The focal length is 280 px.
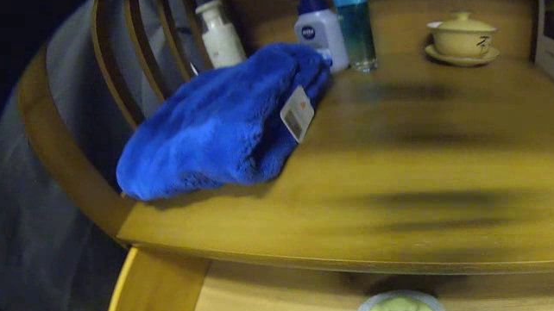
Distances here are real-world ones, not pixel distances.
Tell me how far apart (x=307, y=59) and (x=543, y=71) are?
289 mm

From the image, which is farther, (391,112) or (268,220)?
(391,112)

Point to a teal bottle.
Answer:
(354, 24)

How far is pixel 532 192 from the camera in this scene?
0.348ft

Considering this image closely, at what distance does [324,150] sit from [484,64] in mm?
257

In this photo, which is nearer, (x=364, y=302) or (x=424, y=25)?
(x=364, y=302)

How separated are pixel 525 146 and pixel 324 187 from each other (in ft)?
0.467

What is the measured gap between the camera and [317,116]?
26.4cm

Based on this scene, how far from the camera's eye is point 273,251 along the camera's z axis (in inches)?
5.90

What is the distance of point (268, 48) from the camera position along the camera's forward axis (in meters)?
0.239

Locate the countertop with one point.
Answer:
(436,188)

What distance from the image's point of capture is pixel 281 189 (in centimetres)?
19.2

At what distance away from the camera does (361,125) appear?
0.731ft

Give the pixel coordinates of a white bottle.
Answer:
[220,33]

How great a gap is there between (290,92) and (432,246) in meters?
0.172

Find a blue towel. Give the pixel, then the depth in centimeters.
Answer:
(224, 123), 18.2 centimeters

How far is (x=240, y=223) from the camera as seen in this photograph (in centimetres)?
18.1

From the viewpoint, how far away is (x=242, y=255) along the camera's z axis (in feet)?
0.528

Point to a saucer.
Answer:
[462,61]

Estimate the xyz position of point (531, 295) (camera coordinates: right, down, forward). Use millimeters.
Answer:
(205, 127, 133)

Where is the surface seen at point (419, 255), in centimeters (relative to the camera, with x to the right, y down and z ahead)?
(6.4, 5.2, 10.9)

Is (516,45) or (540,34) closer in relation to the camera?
(540,34)
